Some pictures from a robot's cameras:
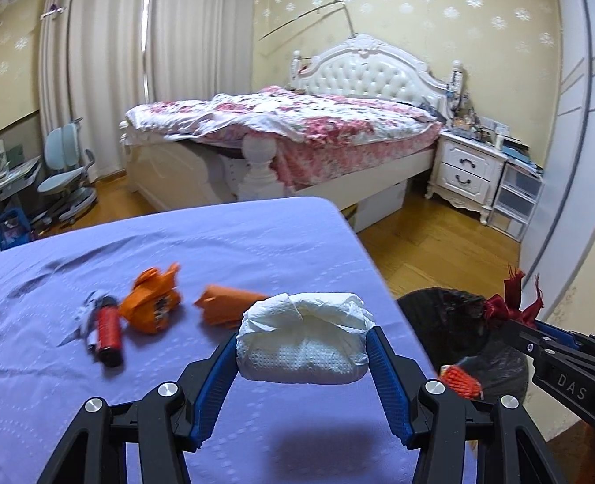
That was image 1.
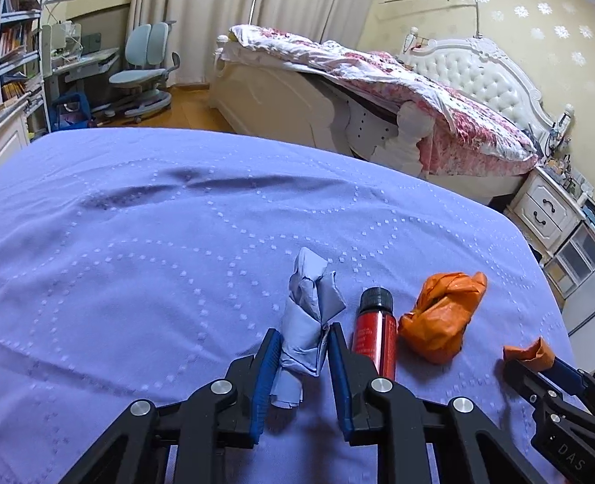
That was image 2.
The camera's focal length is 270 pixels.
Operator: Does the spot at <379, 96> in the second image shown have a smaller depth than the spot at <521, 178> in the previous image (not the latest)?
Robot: Yes
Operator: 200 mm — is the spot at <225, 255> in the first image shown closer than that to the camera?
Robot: No
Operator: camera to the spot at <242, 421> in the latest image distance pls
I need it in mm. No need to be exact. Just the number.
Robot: 60
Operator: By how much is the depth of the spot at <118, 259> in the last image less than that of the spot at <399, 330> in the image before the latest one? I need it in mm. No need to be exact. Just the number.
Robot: 54
